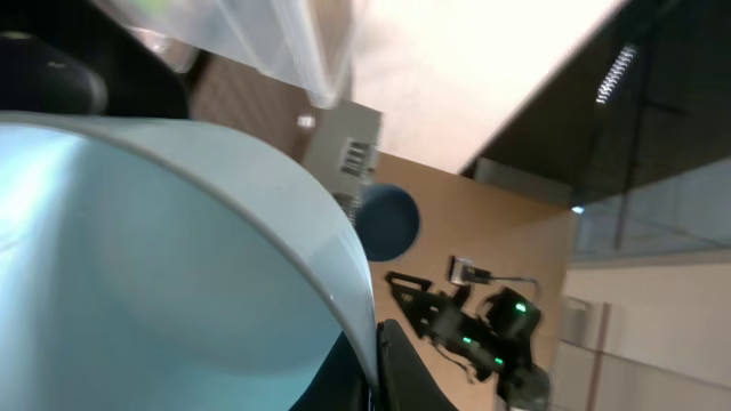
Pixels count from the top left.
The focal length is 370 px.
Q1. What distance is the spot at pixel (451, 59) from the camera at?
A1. 0.660m

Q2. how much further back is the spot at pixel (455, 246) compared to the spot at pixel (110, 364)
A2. 1.050m

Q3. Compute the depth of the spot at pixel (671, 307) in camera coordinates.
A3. 2.060m

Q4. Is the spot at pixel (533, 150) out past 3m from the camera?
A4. no

